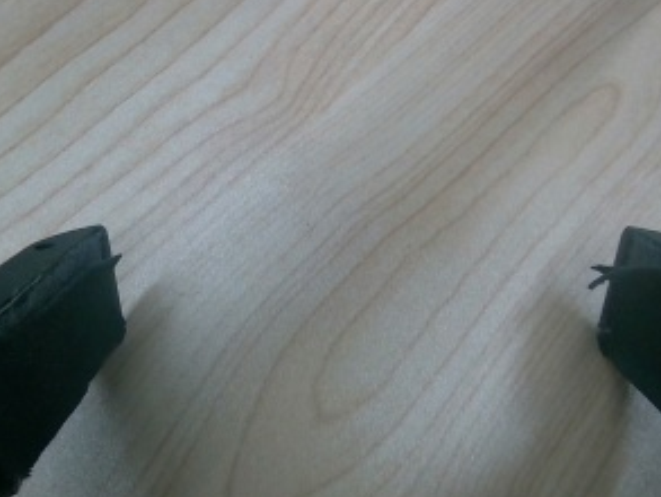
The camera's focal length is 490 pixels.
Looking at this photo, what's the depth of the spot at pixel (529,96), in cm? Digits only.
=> 12.1
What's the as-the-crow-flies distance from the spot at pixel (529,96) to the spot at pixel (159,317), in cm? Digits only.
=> 10.0
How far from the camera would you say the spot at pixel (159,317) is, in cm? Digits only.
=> 9.8
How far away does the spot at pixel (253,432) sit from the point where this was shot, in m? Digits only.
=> 0.090
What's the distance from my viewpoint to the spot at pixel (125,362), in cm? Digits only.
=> 9.4
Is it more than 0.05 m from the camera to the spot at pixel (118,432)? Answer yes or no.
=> Yes.
